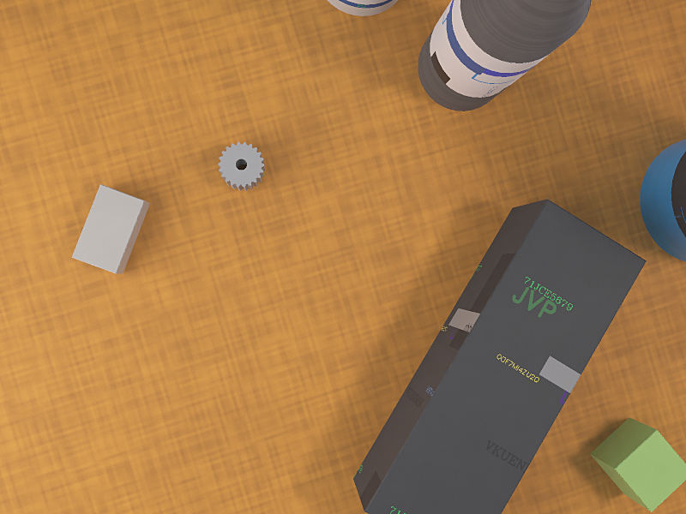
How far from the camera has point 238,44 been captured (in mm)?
473

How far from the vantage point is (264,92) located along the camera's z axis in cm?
47.4

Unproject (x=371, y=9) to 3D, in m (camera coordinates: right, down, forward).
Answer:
(0.019, -0.162, 0.470)

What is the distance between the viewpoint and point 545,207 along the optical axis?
0.421 meters

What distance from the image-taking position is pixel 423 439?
0.413 m

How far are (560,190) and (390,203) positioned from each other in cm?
11.8

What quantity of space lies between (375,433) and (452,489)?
0.254 feet

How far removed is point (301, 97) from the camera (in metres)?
0.476

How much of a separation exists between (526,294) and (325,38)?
0.214m

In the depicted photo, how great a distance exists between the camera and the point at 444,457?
41.4 cm

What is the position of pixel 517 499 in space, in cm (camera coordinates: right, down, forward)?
(11.8, 16.4, 48.5)

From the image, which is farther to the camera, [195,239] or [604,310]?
[195,239]

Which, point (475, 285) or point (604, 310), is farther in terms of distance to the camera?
point (475, 285)

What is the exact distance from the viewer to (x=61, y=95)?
0.463 meters

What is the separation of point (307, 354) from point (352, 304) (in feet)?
0.145

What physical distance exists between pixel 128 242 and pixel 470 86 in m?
0.229

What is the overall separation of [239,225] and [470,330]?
0.540 feet

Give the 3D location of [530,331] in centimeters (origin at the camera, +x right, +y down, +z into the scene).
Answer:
(11.0, 4.3, 42.0)

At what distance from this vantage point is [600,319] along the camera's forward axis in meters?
0.423

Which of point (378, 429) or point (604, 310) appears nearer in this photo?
point (604, 310)

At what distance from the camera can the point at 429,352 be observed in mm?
475
